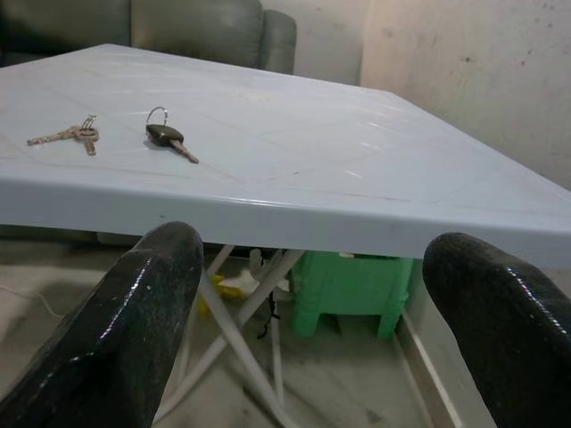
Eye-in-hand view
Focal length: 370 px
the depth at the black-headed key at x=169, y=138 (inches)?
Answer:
14.1 in
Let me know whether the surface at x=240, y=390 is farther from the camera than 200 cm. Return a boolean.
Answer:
false
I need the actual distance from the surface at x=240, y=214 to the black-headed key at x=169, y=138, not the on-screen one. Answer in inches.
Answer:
5.2 in
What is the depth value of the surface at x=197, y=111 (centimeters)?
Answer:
50.8 cm
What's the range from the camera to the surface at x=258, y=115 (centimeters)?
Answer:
53.4 cm
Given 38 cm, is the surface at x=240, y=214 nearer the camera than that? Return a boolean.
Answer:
true
